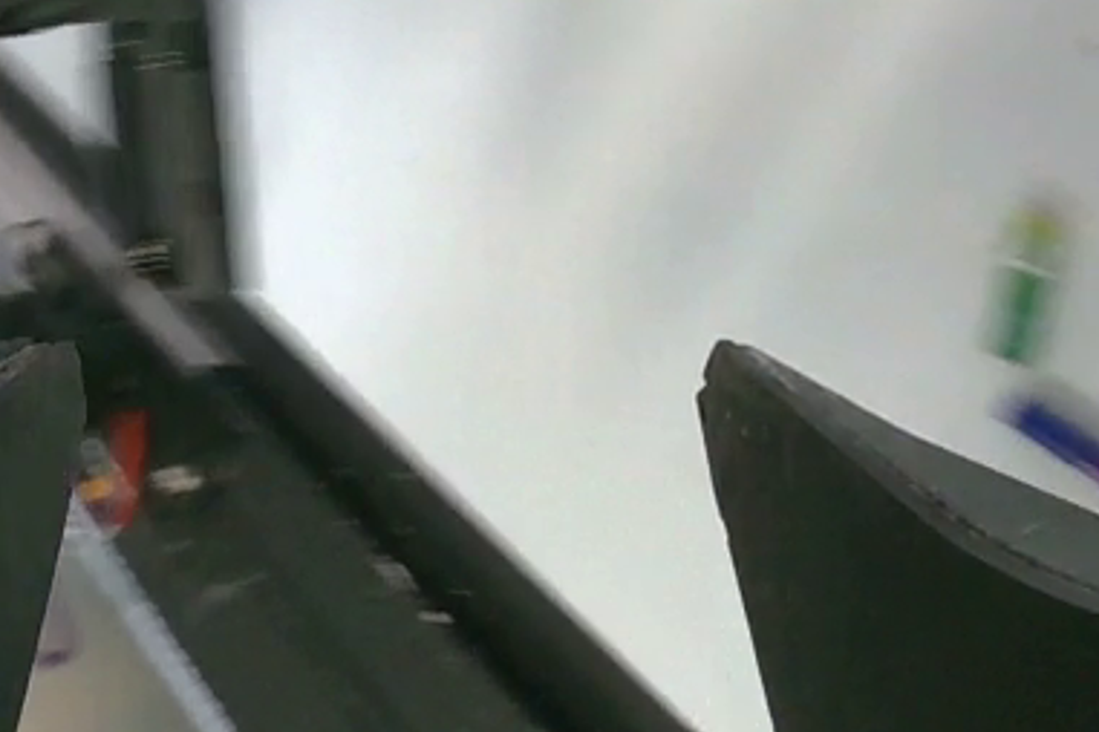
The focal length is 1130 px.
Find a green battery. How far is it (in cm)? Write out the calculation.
Pixel: (1031, 275)
Opposite edges: (1011, 362), (1046, 201)
Apparent size = sqrt((1046 - 1011)^2 + (362 - 201)^2) = 165 px
Actual size: about 4.8 cm
Depth = focal length * actual size / apparent size = 1130 * 4.8 / 165 = 32.9 cm
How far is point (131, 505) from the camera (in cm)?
57.3
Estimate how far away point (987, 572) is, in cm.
7.8
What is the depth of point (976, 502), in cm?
9.0
